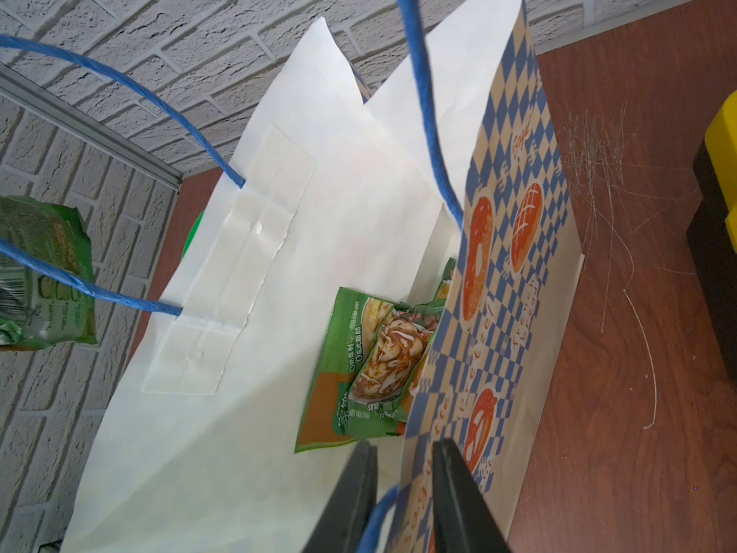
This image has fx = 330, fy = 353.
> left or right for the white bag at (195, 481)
left
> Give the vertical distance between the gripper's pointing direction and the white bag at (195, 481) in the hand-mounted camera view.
10.3 centimeters down
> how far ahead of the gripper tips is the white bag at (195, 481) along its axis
about 6.1 centimeters
